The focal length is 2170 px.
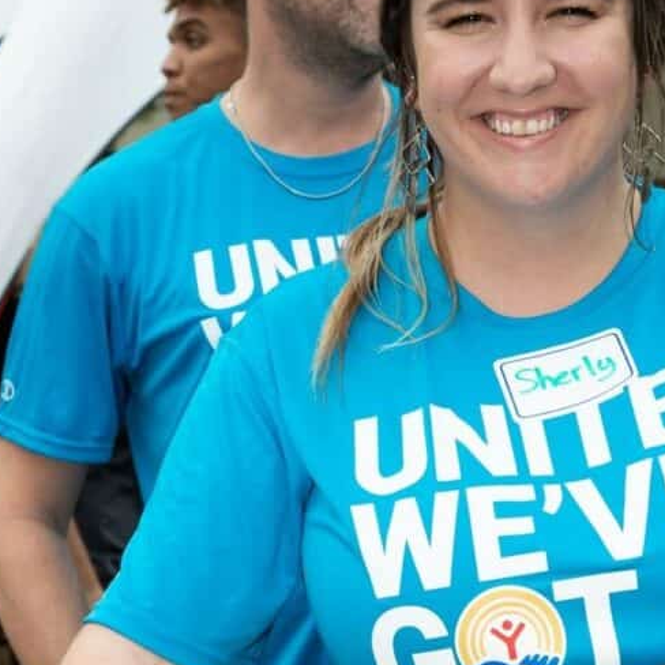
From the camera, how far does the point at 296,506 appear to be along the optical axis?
1.73 metres

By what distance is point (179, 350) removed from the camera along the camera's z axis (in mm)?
2712

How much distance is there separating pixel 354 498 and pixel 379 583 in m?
0.07

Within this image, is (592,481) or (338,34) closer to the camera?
(592,481)

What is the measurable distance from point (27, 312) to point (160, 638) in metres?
1.13

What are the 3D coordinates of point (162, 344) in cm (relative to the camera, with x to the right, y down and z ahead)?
(-21, 1, 273)

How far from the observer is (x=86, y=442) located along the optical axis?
2.73 m

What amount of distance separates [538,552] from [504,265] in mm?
258

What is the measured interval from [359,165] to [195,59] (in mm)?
1457

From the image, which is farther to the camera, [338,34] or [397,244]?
[338,34]

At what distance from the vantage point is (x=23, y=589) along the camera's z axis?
8.81ft

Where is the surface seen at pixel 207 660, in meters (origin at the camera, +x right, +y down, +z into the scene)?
(-0.10, 0.26, 1.70)

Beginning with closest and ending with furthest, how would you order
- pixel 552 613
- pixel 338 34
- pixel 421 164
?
pixel 552 613 → pixel 421 164 → pixel 338 34

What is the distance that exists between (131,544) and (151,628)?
9cm

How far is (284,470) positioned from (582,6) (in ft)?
1.43

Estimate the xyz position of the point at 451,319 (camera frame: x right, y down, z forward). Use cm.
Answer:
(10, -1, 174)

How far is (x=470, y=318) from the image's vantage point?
68.3 inches

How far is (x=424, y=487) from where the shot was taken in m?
1.66

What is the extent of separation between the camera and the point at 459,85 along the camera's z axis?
5.64 feet

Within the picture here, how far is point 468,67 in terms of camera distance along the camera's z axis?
171cm

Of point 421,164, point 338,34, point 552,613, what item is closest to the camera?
point 552,613

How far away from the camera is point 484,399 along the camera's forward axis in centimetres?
168

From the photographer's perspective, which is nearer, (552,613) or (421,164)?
(552,613)
